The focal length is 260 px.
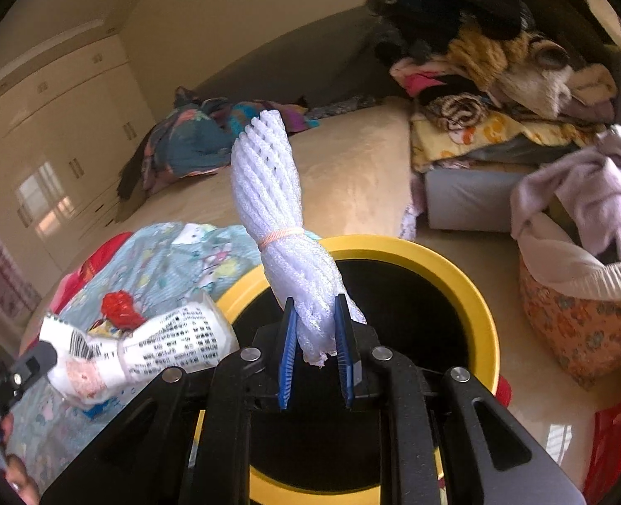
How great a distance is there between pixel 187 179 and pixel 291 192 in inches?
54.25

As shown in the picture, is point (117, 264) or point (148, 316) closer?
point (148, 316)

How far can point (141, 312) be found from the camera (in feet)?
1.179

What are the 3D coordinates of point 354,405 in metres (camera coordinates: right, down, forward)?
(0.013, 0.046, 0.066)

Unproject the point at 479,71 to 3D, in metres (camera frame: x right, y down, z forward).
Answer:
(0.483, -0.510, 0.466)

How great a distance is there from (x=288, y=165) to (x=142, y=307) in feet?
1.268

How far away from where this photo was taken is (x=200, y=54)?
163.1 cm

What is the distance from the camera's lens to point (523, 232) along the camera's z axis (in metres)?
0.463

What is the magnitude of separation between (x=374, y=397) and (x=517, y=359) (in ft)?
2.284

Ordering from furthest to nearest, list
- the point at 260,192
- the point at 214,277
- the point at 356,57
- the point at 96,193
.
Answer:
the point at 96,193 → the point at 356,57 → the point at 214,277 → the point at 260,192

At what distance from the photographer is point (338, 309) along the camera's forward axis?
0.344 feet

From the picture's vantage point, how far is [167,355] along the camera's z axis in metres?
0.130

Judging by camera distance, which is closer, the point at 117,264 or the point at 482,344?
the point at 482,344

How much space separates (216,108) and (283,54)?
55.8 cm

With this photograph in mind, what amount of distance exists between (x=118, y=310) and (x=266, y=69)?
5.513ft

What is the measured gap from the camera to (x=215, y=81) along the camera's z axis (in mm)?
1617

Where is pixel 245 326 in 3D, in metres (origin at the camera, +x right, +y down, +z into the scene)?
(-0.072, 0.081, 0.265)

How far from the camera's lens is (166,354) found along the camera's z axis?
130mm

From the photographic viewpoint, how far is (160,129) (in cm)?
112.4

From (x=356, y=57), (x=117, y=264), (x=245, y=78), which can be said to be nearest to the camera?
(x=117, y=264)

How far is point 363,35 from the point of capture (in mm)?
978

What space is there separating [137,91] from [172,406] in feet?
11.806

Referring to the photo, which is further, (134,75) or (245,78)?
(134,75)
